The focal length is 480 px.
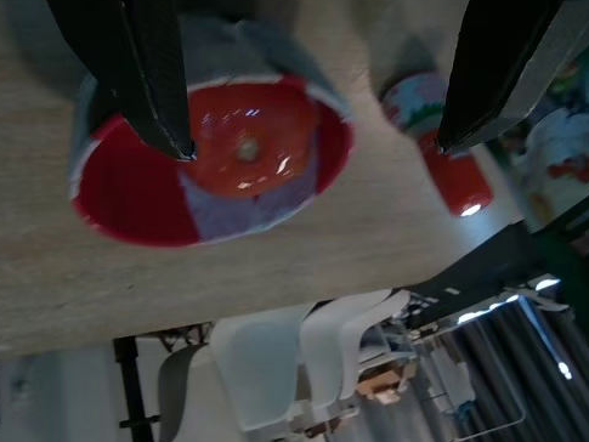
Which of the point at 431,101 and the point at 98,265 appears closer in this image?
the point at 431,101

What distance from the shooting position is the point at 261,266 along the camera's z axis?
522mm

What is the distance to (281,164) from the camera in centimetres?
23.6

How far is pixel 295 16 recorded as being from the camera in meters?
0.235

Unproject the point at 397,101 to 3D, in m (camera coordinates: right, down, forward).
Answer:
(0.064, -0.074, 0.300)

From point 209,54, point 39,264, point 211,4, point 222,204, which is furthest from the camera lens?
point 39,264

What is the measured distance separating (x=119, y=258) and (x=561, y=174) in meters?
0.338

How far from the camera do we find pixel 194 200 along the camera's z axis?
26.9 centimetres

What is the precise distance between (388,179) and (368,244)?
0.152 m

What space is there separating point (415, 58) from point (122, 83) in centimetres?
24.9

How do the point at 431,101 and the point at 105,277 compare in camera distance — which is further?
the point at 105,277

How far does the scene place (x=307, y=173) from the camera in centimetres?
25.5

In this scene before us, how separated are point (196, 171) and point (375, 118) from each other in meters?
0.155

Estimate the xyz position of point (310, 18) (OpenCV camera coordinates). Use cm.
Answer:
(0.8, -10.0, 23.9)

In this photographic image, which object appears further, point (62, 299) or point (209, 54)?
point (62, 299)

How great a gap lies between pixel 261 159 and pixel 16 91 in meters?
0.118

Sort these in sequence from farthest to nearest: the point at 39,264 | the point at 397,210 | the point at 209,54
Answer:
the point at 397,210, the point at 39,264, the point at 209,54

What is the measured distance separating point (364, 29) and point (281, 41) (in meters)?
0.085

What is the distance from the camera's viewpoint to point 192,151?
0.116 metres

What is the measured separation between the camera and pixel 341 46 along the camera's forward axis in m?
0.264

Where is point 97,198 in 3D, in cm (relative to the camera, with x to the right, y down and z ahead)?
(-8.8, -1.0, 21.5)

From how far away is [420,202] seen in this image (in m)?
0.501

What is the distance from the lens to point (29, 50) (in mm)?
203
